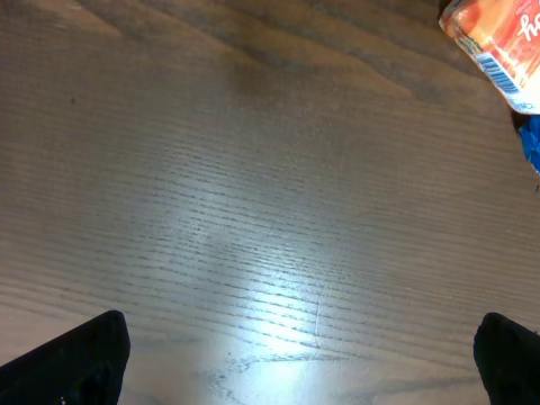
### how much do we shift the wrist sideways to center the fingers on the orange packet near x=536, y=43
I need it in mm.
right: 116 mm

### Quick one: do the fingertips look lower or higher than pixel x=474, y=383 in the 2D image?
higher

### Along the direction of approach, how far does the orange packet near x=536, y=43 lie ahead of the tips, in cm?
about 12.2 cm

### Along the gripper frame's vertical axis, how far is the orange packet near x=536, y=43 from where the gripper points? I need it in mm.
up: 65 mm

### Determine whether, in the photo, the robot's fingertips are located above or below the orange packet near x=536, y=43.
below

